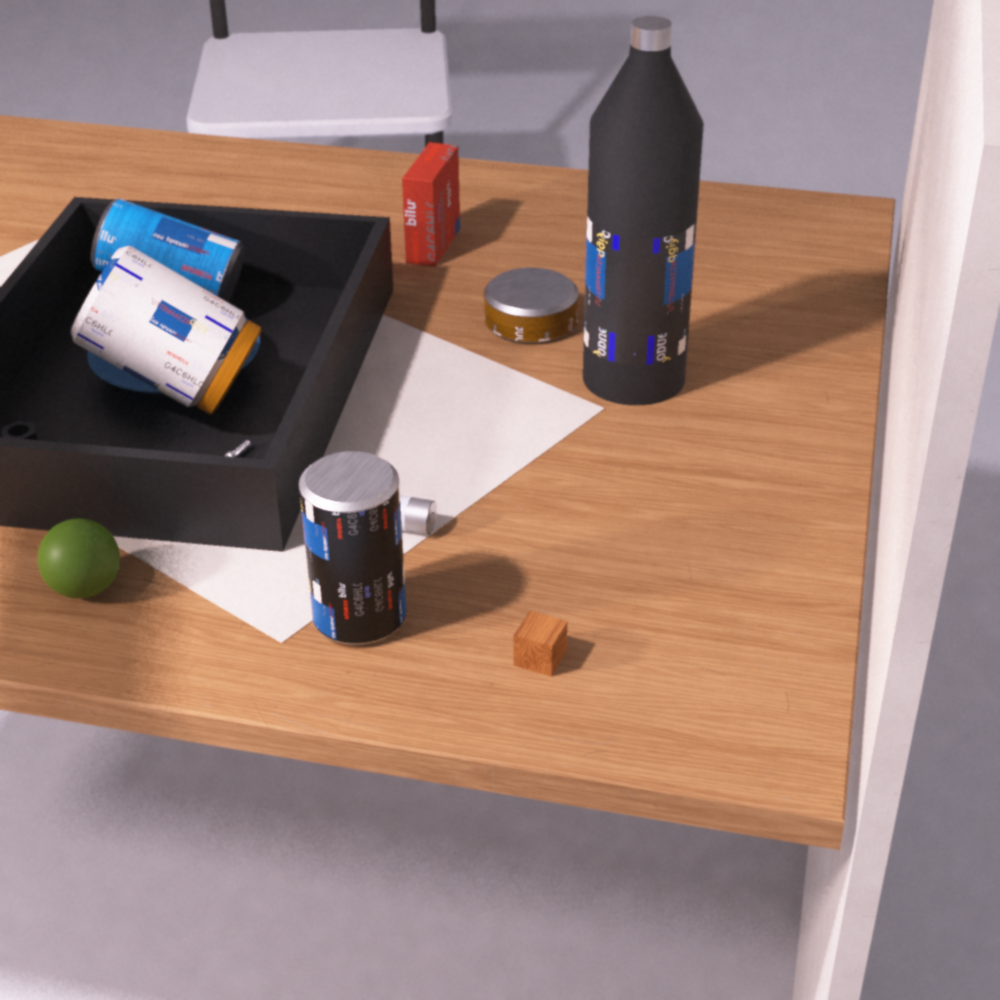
For the bottle near <641, 225> and the box near <431, 204>, whose distance to the camera is larger?
the box
If you measured straight from the can near <170, 246> to the bottle near <641, 225> with a ruler, what would you get?
1.4 feet
Report the point-to-point distance between the box near <431, 204> and the jar near <165, 330>.
1.2 feet
camera to the can near <170, 246> distance pls
4.7 feet
depth check: the spot at <316, 627> vs the spot at <354, 263>, which is farther
the spot at <354, 263>
Is the spot at <22, 706> less than 9 feet from the camera?
yes
The spot at <208, 251> to the spot at <668, 271>, how far?
1.4 feet
